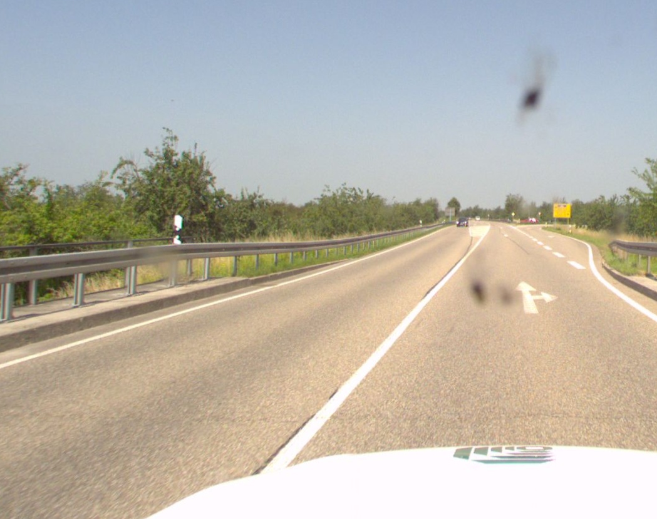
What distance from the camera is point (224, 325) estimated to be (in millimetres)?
9313

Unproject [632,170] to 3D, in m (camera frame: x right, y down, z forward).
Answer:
(16.15, -4.61, 29.42)

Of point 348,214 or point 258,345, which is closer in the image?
point 258,345

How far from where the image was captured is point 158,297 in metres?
11.4

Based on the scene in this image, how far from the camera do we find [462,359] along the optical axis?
6.31 metres

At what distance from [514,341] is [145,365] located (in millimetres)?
3985

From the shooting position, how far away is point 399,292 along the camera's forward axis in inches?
476

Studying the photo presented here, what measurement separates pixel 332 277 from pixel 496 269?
4501 mm

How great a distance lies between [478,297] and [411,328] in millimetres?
3250

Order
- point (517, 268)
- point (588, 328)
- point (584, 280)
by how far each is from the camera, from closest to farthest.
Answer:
point (588, 328) < point (584, 280) < point (517, 268)

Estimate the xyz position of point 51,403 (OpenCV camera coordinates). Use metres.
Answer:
(-2.13, 1.14, 5.88)

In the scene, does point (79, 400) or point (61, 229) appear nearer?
point (79, 400)

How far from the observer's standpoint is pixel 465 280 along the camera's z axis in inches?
542

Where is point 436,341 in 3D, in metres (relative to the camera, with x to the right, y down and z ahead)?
(1.33, 0.98, 7.33)

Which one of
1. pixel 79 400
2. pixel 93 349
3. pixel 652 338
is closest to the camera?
pixel 79 400

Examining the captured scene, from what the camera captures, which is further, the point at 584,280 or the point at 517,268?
the point at 517,268

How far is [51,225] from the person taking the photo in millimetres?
21897

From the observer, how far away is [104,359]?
24.9 ft

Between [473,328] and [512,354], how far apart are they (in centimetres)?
156

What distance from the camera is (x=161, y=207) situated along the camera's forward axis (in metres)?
31.2

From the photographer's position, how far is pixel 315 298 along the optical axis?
38.2 feet

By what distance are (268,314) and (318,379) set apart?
4056 millimetres

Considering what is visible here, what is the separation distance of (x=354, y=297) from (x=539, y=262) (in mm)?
9450
